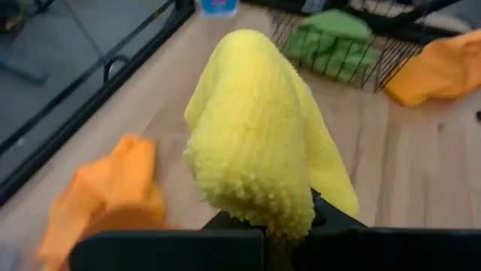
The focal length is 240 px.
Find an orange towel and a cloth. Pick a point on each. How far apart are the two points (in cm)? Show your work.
Orange towel: pixel (440, 74), depth ≈ 45.9 cm
Cloth: pixel (328, 44), depth ≈ 49.8 cm
Gap across the image ≈ 21.4 cm
Depth gap = 49.8 − 45.9 = 3.9 cm
Distance = √(gap across the image² + depth gap²) = √(21.4² + 3.9²) = 21.8 cm
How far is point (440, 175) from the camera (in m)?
0.428
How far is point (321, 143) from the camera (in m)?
0.122
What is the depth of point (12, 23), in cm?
200.6
